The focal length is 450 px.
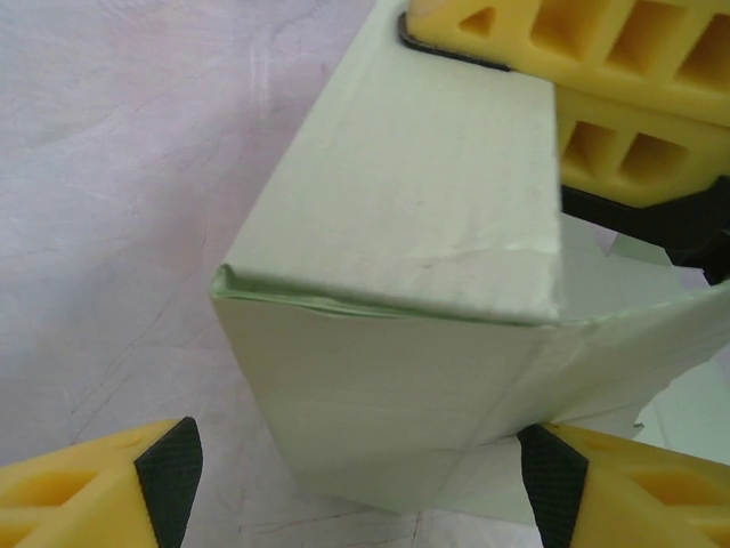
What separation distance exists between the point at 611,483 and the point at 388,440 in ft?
0.124

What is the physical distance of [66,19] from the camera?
308 millimetres

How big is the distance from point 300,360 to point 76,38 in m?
0.341

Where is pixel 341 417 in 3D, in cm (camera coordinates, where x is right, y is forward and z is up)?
(-0.3, 7.7, -2.5)

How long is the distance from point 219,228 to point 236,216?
0.038 feet

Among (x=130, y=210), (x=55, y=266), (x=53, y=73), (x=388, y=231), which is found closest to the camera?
(x=388, y=231)

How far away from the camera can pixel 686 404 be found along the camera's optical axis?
0.189 meters

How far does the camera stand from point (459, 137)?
0.214 feet

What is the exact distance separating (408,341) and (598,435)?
50mm

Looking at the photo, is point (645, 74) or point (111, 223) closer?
point (645, 74)

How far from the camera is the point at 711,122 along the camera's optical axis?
73 mm

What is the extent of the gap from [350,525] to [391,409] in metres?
0.089

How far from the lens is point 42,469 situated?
0.225 ft

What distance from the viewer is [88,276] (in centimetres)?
18.0

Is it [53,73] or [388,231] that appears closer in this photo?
[388,231]

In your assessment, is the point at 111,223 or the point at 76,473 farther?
the point at 111,223

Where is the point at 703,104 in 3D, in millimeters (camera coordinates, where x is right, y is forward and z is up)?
(56, 71, 28)

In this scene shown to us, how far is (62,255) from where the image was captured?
0.185 metres

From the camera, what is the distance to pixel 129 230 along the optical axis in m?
0.200

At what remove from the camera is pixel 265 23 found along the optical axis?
0.357 metres

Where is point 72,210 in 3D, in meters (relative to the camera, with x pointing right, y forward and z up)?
(-0.130, 0.201, 0.029)

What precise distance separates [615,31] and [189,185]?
0.653ft

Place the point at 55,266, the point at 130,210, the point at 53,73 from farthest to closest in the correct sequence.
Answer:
the point at 53,73 > the point at 130,210 > the point at 55,266
